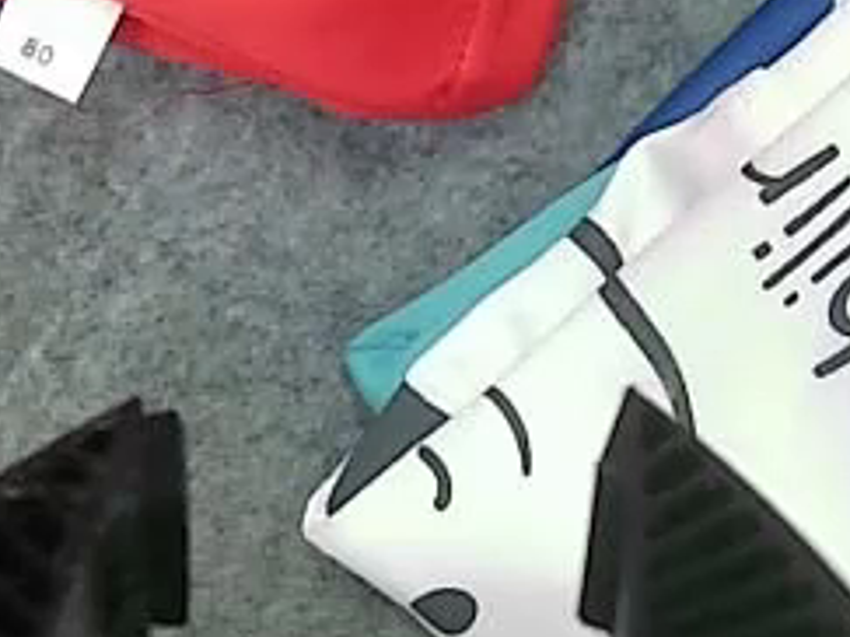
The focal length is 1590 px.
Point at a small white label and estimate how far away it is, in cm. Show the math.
Location: (54, 29)
Edge pixels: (2, 13), (99, 54)
Span in pixels = sqrt((99 - 2)^2 + (54 - 13)^2) = 105 px
Real span: about 1.5 cm
Distance = focal length * real span / span in pixels = 1590 * 1.5 / 105 = 22.7 cm
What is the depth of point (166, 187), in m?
0.26
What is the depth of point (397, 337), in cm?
25.7
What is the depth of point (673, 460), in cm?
12.9
